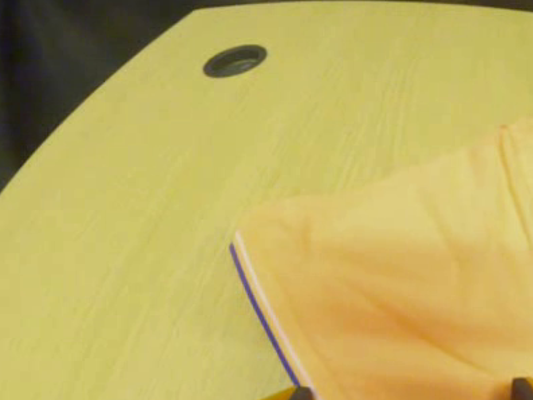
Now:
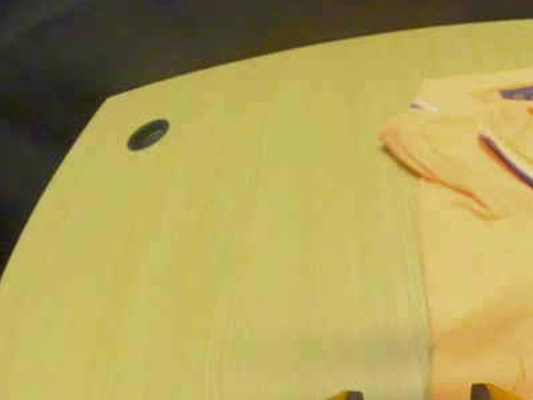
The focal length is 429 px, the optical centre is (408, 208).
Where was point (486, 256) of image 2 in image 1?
out of view
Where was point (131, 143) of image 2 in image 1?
[209, 66]
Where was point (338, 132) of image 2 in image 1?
[516, 127]
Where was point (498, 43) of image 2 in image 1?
out of view
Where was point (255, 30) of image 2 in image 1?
out of view
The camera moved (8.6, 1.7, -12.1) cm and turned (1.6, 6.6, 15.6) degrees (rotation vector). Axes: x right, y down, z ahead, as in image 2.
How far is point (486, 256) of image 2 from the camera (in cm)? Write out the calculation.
In image 1: out of view, so can't triangulate
Estimated depth ≈ 26.5 cm
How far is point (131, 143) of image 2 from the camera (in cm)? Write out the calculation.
In image 1: (209, 66)
Lens distortion: too large to triangulate
Estimated depth ≈ 43.3 cm
